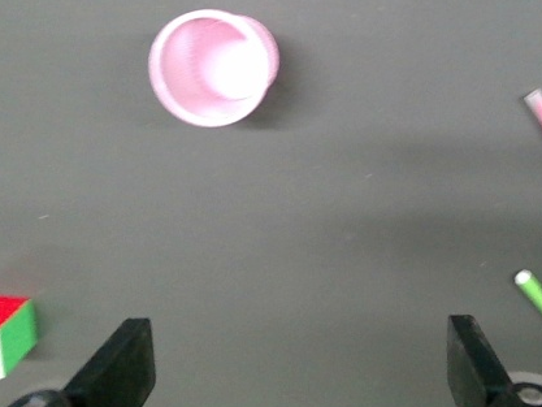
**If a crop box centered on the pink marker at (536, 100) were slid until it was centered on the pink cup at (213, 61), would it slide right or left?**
left

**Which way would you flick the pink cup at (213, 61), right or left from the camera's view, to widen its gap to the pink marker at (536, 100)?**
left

